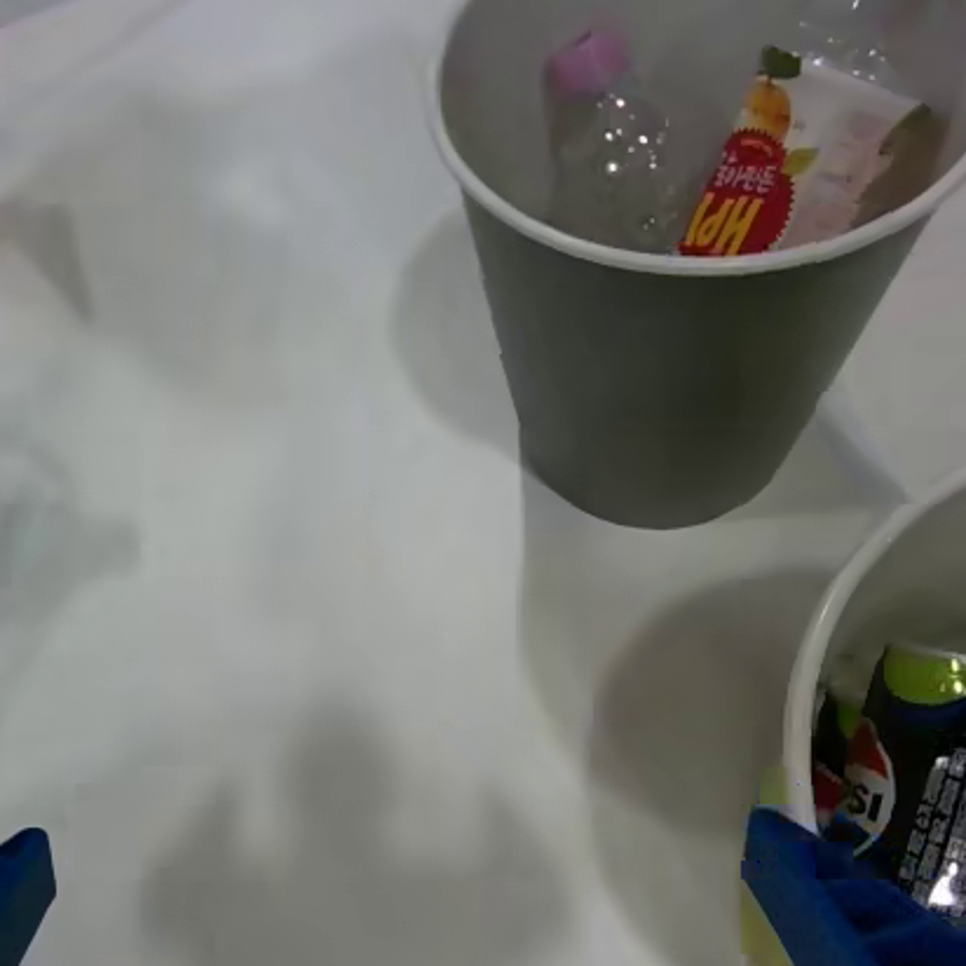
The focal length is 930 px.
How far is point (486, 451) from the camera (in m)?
0.54
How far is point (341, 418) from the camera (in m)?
0.57
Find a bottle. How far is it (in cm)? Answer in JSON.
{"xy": [608, 153], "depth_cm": 42.7}
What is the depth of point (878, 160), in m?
0.34
